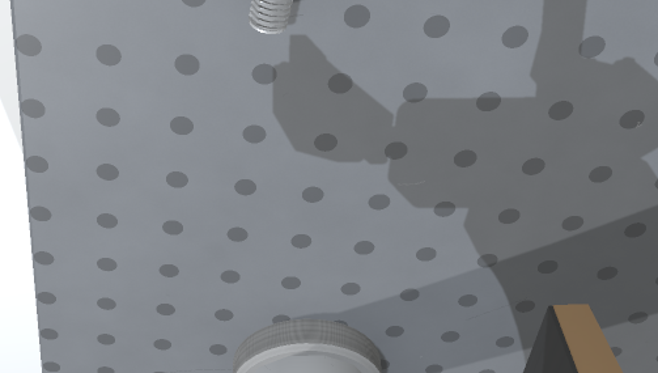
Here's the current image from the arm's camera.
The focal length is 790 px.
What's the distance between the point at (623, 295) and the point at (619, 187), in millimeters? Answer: 84 millimeters
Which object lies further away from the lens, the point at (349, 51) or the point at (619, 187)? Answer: The point at (619, 187)
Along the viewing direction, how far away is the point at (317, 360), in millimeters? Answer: 443 millimeters
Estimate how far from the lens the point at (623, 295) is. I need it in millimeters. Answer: 453 millimeters
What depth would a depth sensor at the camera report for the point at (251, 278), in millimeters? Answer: 429 millimeters
